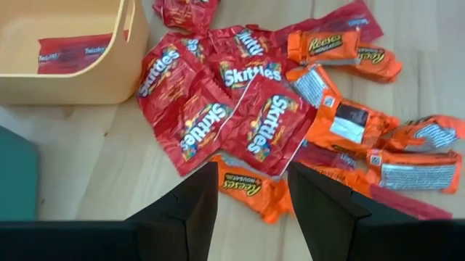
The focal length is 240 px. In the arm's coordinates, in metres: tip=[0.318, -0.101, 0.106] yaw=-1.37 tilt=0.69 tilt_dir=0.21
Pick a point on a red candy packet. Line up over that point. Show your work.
Red candy packet: pixel (272, 119)
Going straight down, the gripper lands at: (248, 193)
Error right in the image ≈ 0.022 m
Error up in the image ≈ 0.064 m
Image right, in the arm's axes = (cos(yaw), sin(yaw)) = (cos(-1.37), sin(-1.37)) = (0.199, -0.980)
Image up, in the arm's axes = (-sin(yaw), cos(yaw)) = (0.980, 0.199)
Move = error right × image right + error up × image up = 0.022 × (0.199, -0.980) + 0.064 × (0.980, 0.199) = (0.067, -0.009) m
Target = tip + move = (0.318, -0.101) + (0.067, -0.009) = (0.385, -0.110) m
Distance to move = √(0.067² + (-0.009)²) = 0.068 m
Lined up to begin with (within 0.02 m)? 0.068 ≥ 0.02, so no
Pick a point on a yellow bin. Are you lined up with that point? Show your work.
Yellow bin: pixel (34, 20)
Going straight down, the gripper lands at: (248, 193)
Error right in the image ≈ -0.258 m
Error up in the image ≈ 0.208 m
Image right, in the arm's axes = (cos(yaw), sin(yaw)) = (cos(-1.37), sin(-1.37)) = (0.199, -0.980)
Image up, in the arm's axes = (-sin(yaw), cos(yaw)) = (0.980, 0.199)
Move = error right × image right + error up × image up = -0.258 × (0.199, -0.980) + 0.208 × (0.980, 0.199) = (0.152, 0.294) m
Target = tip + move = (0.318, -0.101) + (0.152, 0.294) = (0.470, 0.193) m
Distance to move = √(0.152² + 0.294²) = 0.331 m
Lined up (within 0.02 m)? 0.331 ≥ 0.02, so no
